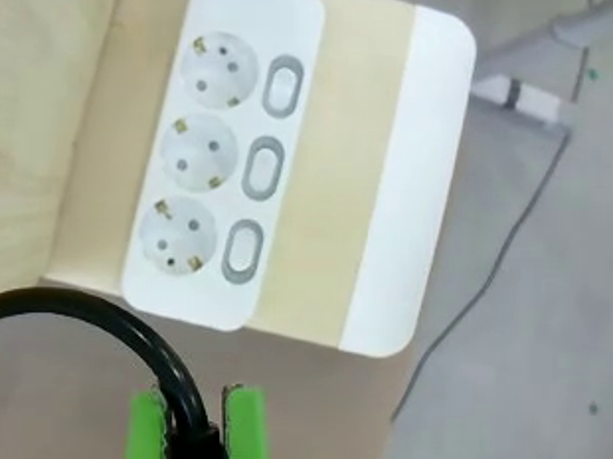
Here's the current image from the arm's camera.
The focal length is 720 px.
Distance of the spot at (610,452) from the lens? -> 152.6 centimetres
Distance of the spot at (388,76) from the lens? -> 40.1 centimetres
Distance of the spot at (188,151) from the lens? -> 34.5 centimetres
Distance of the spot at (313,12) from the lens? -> 35.3 centimetres
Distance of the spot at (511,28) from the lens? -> 146.7 centimetres
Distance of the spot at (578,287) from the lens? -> 149.3 centimetres
